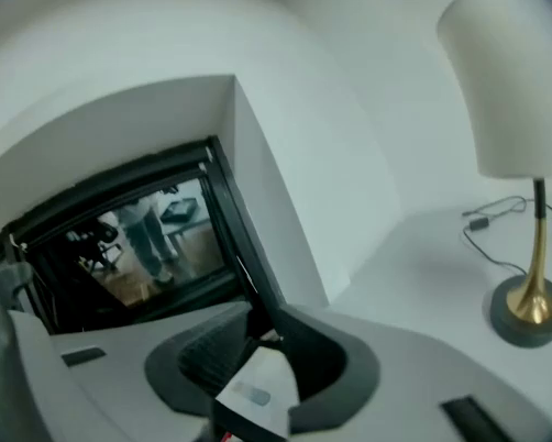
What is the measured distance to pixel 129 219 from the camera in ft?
3.582

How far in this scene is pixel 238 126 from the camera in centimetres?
42.0

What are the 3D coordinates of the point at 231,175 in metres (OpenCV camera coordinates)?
(-0.161, -0.167, 0.578)

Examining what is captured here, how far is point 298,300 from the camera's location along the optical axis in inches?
20.44

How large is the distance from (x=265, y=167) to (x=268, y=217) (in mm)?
146

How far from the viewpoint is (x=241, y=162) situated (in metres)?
0.487

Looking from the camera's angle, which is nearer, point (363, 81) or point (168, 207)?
point (363, 81)

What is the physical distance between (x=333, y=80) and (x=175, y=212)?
50.63 inches

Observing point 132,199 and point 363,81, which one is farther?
point 363,81

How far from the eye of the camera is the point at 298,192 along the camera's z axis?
0.367 meters

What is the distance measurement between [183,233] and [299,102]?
1.149m

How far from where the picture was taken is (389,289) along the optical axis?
0.313 meters

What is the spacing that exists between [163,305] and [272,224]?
39.06 inches

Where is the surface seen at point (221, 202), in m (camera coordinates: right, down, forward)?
(-0.192, -0.065, 0.563)

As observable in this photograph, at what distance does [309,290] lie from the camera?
432mm

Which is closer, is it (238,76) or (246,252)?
(238,76)

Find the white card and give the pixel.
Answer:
(260, 390)

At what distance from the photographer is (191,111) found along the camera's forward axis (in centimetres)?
39.0
